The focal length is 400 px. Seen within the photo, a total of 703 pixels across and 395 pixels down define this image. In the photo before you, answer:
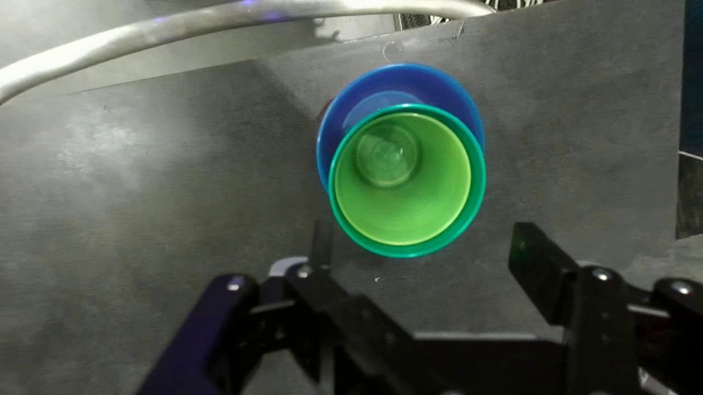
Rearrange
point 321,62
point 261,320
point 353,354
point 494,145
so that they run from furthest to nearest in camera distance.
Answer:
point 494,145, point 321,62, point 261,320, point 353,354

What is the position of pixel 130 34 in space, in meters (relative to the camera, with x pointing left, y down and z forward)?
(0.205, -0.152, 0.371)

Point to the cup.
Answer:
[406, 208]

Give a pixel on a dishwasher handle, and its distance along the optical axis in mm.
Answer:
[220,22], 375 mm

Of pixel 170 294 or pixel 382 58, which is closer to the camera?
pixel 382 58

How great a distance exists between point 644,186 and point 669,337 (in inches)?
12.30

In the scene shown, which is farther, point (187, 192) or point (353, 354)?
point (187, 192)

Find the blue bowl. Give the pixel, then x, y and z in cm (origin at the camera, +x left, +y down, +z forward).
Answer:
[344, 117], at (0.7, -5.7, 28.3)

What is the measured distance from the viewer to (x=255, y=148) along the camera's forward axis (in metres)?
0.326

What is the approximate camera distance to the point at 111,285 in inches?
13.64

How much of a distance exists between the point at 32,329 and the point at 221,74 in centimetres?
27.8

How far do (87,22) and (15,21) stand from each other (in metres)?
0.171

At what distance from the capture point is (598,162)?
35.5cm

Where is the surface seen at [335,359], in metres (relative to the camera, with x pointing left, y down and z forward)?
(0.004, 0.038, 0.096)

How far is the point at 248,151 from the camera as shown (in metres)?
0.326

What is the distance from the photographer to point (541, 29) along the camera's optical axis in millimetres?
321

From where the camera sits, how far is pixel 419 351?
7.9 centimetres

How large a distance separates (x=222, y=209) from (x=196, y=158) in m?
0.047

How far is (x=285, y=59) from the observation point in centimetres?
31.0

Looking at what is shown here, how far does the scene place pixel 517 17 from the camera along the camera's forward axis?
0.317 m
